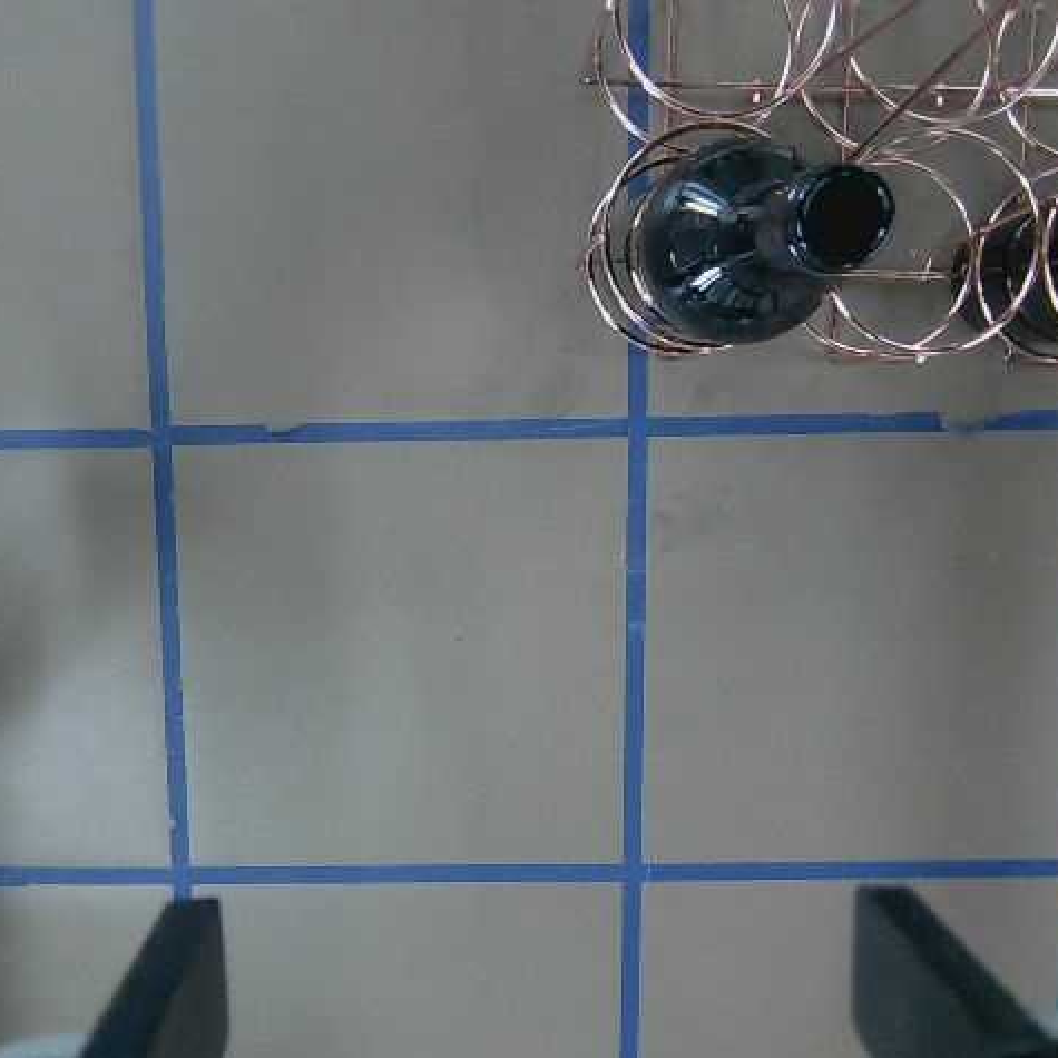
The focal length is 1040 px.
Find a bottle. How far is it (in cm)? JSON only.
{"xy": [740, 272], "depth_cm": 34.6}
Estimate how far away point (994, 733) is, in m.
0.55
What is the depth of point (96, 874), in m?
0.57
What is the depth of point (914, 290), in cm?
51.9
